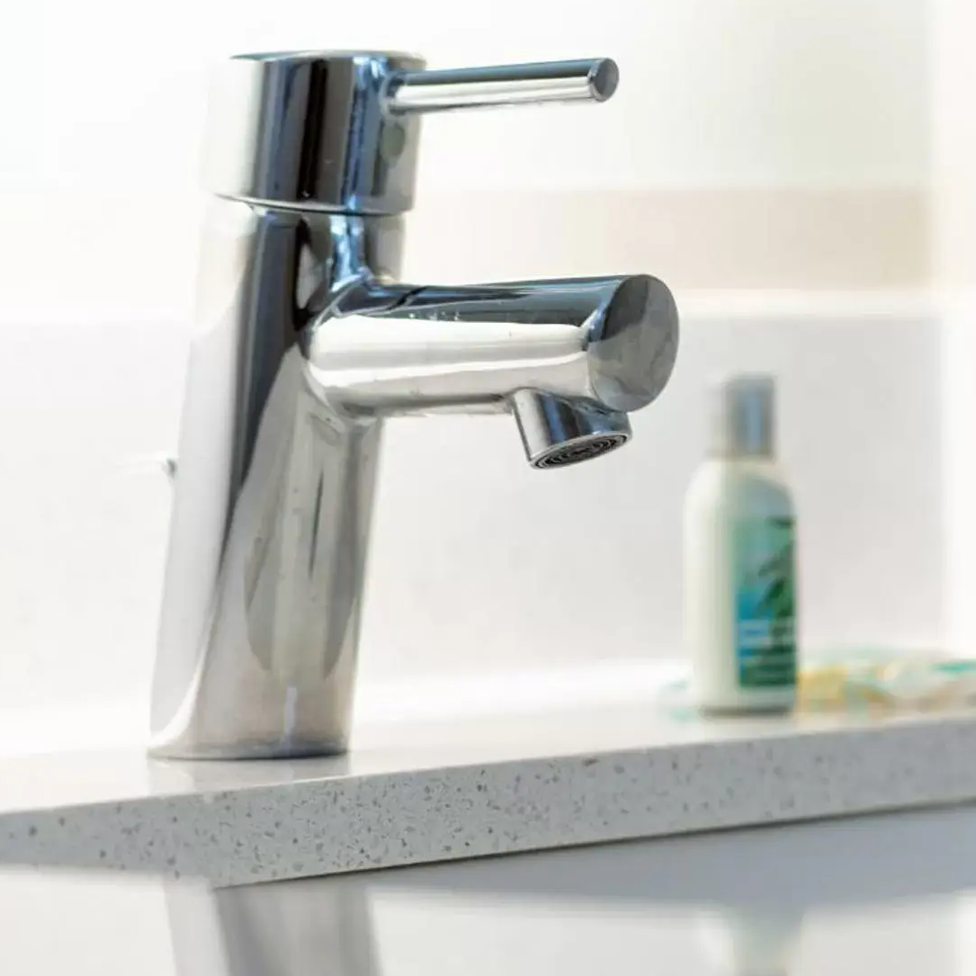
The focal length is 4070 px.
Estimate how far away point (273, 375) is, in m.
0.973
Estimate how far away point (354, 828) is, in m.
0.933
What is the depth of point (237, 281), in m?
0.976
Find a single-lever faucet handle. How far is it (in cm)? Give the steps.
Location: (502, 85)
Opposite edges: (385, 97), (614, 77)
Size in pixels = √((614 − 385)² + (97 − 77)²) = 230 px
Actual size ≈ 5.3 cm
Depth = focal length × actual size / size in pixels = 4070 × 5.3 / 230 = 93.8 cm
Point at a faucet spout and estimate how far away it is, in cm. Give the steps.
Location: (496, 344)
Opposite edges: (306, 353), (674, 341)
Size in pixels = √((674 − 306)² + (353 − 341)²) = 368 px
Actual size ≈ 8.4 cm
Depth = focal length × actual size / size in pixels = 4070 × 8.4 / 368 = 92.9 cm
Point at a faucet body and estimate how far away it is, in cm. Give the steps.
Location: (342, 380)
Opposite edges: (217, 754), (454, 72)
Size in pixels = √((454 − 217)² + (754 − 72)²) = 722 px
Actual size ≈ 17.3 cm
Depth = focal length × actual size / size in pixels = 4070 × 17.3 / 722 = 97.5 cm
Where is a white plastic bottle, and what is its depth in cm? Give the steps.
Location: (741, 560)
Opposite edges: (741, 374), (741, 711)
Size in pixels = 711 − 374 = 337 px
Actual size ≈ 8.7 cm
Depth = focal length × actual size / size in pixels = 4070 × 8.7 / 337 = 105.1 cm
